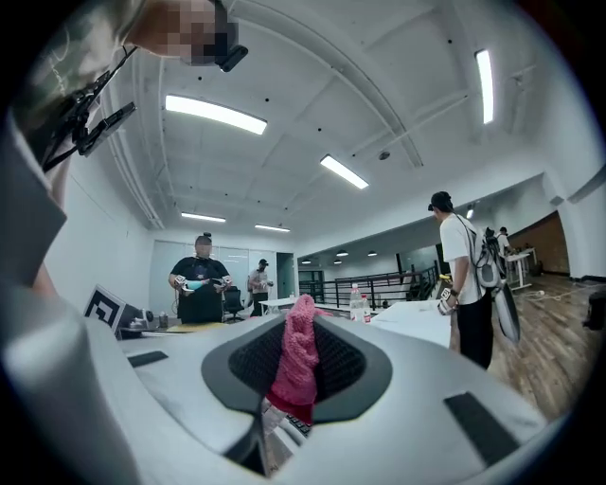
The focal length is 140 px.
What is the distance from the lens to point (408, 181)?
108.97 inches

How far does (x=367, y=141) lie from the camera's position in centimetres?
230.1

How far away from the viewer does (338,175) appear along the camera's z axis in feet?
11.256

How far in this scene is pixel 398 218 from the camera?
297.2 centimetres

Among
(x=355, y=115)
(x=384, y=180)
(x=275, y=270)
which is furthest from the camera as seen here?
(x=275, y=270)

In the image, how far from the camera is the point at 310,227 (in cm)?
546.9

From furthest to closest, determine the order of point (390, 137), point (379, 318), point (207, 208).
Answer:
point (207, 208)
point (390, 137)
point (379, 318)

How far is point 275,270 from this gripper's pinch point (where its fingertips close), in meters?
5.377

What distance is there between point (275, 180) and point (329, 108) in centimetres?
217.5

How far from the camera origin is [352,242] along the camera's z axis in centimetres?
400.7

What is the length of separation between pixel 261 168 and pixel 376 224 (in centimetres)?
315.7

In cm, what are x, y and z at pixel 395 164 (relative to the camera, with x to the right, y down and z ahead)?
(220.9, -178.2, 276.1)

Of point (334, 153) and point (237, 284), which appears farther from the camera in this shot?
point (237, 284)

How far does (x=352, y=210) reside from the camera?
4021mm

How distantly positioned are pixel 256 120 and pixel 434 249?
22.018ft

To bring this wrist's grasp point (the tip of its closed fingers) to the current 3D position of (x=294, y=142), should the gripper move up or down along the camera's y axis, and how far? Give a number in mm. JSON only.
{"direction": "up", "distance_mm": 1948}

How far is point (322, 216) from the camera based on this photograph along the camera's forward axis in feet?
16.322

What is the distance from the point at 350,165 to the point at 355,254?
4446mm

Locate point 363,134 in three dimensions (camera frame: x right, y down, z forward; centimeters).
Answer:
(116.3, -198.1, 220.1)

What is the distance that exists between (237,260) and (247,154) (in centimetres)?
334.5

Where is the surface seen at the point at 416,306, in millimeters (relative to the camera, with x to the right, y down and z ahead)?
(1044, 606, 1018)

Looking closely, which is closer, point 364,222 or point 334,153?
point 334,153

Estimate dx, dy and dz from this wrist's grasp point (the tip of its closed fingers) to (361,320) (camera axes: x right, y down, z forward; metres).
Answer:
(0.365, 0.431, 0.643)

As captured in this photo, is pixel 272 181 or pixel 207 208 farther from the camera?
pixel 207 208

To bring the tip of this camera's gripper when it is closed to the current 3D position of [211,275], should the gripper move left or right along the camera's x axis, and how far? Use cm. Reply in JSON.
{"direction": "left", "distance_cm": 96.3}

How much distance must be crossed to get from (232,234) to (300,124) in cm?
400.9

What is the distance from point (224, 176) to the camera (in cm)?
314.2
